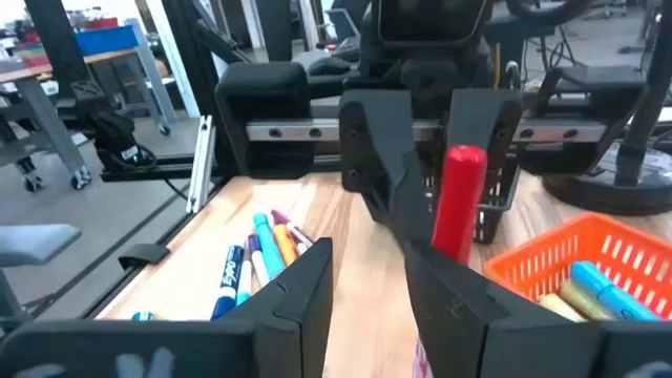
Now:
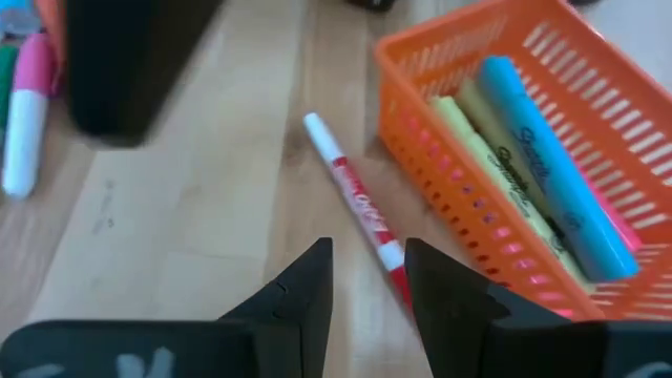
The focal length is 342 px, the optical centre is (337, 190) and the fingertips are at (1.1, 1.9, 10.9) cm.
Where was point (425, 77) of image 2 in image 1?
[528, 282]
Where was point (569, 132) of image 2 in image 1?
out of view
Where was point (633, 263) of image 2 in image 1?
out of view
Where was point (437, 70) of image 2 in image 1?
[536, 276]
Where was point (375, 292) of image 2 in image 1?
out of view
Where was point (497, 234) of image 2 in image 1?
out of view
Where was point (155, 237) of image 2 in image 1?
out of view
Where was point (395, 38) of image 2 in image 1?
[499, 258]
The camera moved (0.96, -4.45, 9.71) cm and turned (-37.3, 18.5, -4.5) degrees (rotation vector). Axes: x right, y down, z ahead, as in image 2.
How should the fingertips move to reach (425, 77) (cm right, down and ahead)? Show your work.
In image 1: (528, 282)
Lens distortion: small, but the shift is too small to rely on once the turn is undone
Depth ≈ 17.3 cm
Right of the camera = (x - centre x) × depth / focal length = (425 - 337) × 17.3 / 342 = 4.5 cm
Down from the camera = (y - centre y) × depth / focal length = (77 - 190) × 17.3 / 342 = -5.7 cm
From the fingertips = (right, down, depth) - fingertips = (4.5, -5.7, 17.3) - (1.1, 1.9, 10.9) = (3.4, -7.6, 6.4) cm
Would the fingertips close on that exact spot? no
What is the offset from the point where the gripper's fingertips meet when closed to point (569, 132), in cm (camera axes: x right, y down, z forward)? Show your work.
In image 1: out of view, so can't triangulate
Depth ≈ 18.8 cm
Right of the camera = (x - centre x) × depth / focal length = (569 - 337) × 18.8 / 342 = 12.8 cm
Down from the camera = (y - centre y) × depth / focal length = (132 - 190) × 18.8 / 342 = -3.2 cm
From the fingertips = (right, down, depth) - fingertips = (12.8, -3.2, 18.8) - (1.1, 1.9, 10.9) = (11.7, -5.1, 7.9) cm
Would the fingertips close on that exact spot? no
